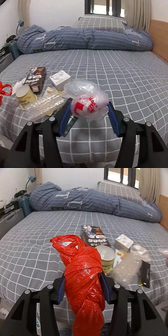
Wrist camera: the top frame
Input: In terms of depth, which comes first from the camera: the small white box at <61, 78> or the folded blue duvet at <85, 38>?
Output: The small white box
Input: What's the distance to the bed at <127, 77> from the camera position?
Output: 37.1 centimeters
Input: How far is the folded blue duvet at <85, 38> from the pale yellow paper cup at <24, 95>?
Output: 71.1 centimeters
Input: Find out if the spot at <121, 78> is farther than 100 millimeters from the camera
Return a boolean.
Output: True
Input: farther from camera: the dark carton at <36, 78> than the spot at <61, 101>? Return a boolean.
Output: True
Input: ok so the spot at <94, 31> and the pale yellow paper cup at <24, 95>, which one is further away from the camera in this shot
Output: The spot at <94, 31>
